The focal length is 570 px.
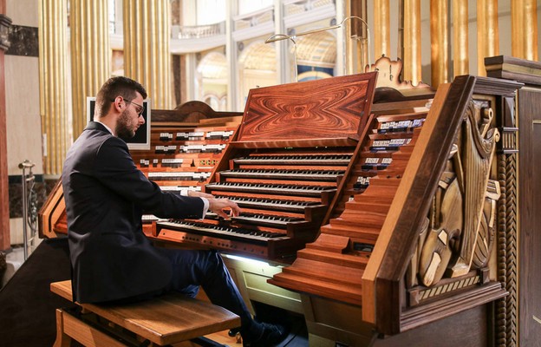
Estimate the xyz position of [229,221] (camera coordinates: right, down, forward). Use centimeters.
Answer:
(-22, 26, 312)

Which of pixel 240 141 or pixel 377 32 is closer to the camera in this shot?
pixel 240 141

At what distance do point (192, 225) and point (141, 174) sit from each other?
2.40ft

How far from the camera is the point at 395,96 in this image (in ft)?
10.9

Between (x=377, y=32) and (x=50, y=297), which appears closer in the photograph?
(x=50, y=297)

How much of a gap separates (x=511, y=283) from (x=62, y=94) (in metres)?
10.2

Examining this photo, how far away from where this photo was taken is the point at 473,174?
233 centimetres

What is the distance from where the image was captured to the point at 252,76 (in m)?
20.6

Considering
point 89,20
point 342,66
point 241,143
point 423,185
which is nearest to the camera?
point 423,185

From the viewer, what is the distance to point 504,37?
611 cm

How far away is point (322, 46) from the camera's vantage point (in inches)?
729

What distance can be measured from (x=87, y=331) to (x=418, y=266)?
1.62 m

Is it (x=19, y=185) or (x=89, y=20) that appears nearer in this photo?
(x=19, y=185)

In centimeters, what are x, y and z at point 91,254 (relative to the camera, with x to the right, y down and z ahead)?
(-79, 36, 252)

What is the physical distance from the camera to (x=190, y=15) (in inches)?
902

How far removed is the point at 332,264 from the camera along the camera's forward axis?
2379 millimetres

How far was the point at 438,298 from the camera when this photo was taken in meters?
2.20

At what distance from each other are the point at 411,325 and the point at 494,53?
456 cm

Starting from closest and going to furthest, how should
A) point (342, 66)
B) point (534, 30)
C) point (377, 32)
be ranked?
point (534, 30)
point (377, 32)
point (342, 66)

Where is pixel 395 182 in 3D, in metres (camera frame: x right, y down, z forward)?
(0.54, 0.04, 2.46)

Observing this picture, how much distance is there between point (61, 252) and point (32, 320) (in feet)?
1.51

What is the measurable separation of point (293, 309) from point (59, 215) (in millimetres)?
2156

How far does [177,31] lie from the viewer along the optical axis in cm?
2205
